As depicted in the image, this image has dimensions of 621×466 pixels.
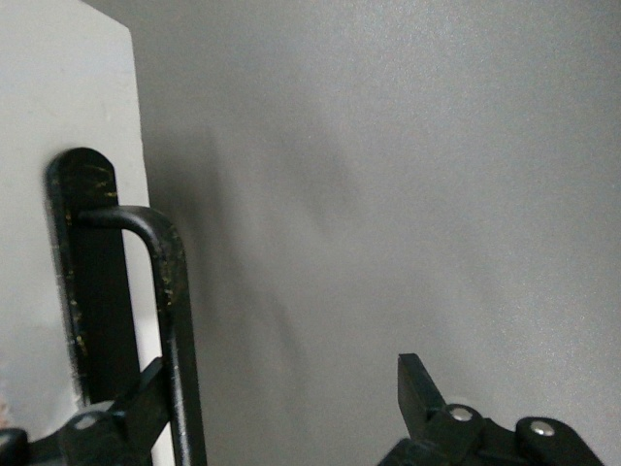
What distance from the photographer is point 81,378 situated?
13.1 cm

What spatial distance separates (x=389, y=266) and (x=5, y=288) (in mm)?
214

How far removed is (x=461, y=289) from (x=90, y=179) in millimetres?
229

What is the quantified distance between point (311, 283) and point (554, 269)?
164 millimetres

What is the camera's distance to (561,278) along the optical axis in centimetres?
24.4

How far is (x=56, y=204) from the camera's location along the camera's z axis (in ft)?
0.413

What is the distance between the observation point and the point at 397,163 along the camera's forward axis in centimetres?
25.6

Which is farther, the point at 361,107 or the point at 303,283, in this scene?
the point at 303,283

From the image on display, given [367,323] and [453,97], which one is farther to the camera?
[367,323]

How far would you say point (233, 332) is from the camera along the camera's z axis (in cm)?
30.5

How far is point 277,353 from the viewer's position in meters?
0.300

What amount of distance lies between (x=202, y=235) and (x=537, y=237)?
24.0 cm

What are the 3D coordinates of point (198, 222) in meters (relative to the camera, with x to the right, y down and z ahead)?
(-0.091, -0.011, 0.296)

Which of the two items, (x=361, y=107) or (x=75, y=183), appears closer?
(x=75, y=183)

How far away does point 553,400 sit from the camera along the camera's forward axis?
25.8cm

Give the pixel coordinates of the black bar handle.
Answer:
(173, 320)

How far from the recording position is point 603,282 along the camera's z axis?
239 mm

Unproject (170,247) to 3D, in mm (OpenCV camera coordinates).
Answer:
(-46, 3, 120)
